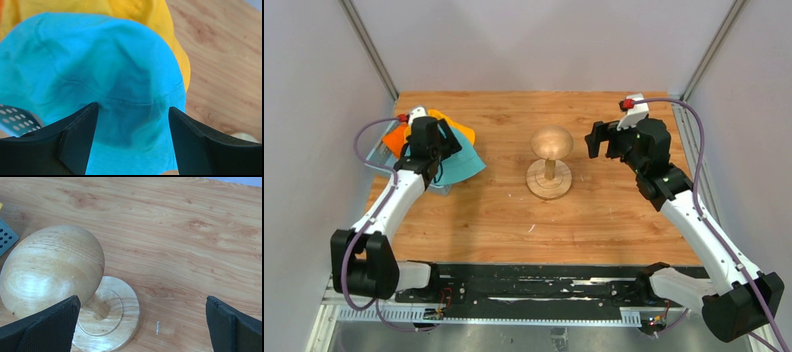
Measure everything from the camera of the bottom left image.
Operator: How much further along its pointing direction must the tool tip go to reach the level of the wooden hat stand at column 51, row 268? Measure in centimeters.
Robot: 6.1
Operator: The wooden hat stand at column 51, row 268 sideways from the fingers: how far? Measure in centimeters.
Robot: left by 9.6
